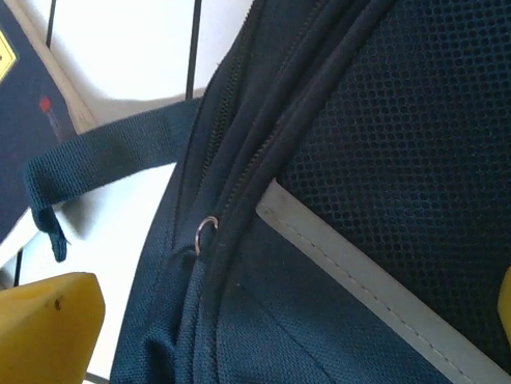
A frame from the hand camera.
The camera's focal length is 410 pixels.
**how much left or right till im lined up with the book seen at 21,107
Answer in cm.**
left: 13.8cm

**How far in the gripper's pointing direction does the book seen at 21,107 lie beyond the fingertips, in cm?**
12.1cm

